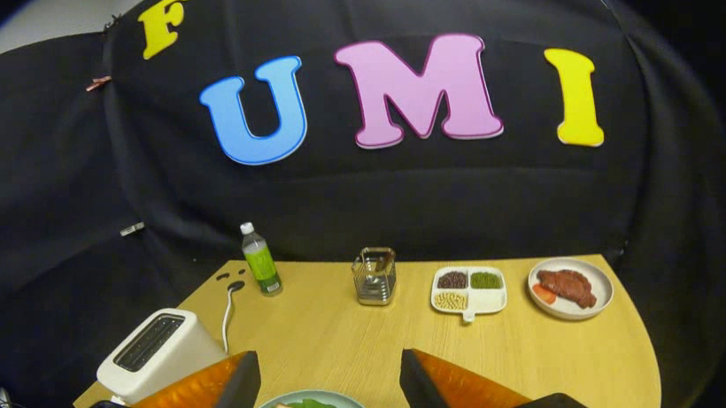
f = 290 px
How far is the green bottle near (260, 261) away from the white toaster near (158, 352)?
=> approx. 384 millimetres
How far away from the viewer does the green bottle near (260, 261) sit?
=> approx. 650 millimetres
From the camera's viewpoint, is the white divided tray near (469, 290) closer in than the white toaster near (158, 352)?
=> no
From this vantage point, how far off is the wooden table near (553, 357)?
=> approx. 335 millimetres
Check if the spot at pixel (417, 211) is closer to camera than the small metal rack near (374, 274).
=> no
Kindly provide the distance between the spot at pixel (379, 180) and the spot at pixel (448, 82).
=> approx. 320 millimetres
